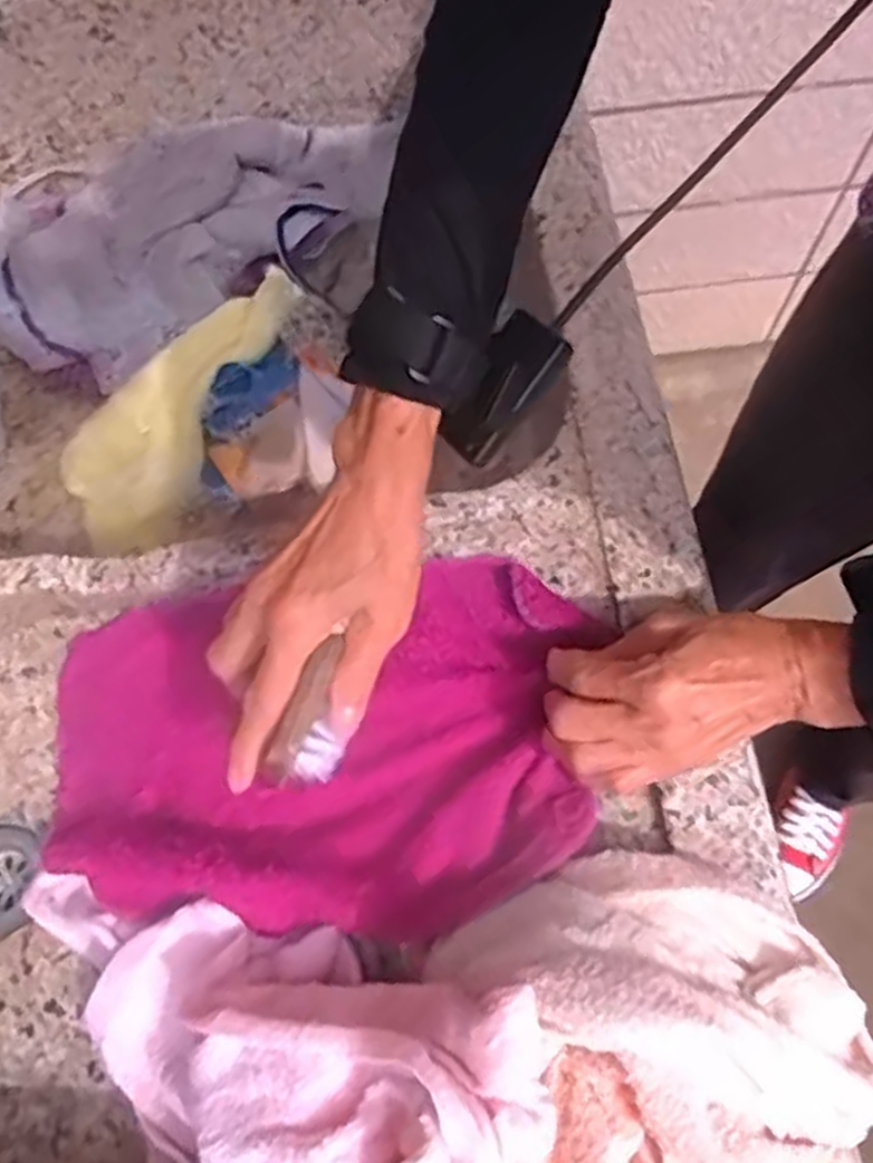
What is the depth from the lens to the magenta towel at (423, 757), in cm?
48.6
